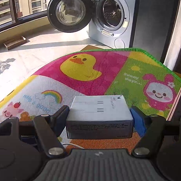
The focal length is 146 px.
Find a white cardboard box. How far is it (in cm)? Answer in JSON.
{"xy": [100, 114], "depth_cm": 11.7}
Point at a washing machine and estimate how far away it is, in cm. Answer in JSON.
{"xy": [113, 8], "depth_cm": 139.9}
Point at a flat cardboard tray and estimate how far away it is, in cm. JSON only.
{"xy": [15, 42], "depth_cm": 163.5}
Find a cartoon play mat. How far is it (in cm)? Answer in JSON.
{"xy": [97, 67], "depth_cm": 41.1}
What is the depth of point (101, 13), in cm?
152.0
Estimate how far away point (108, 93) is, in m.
0.336
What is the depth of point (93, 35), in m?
1.685
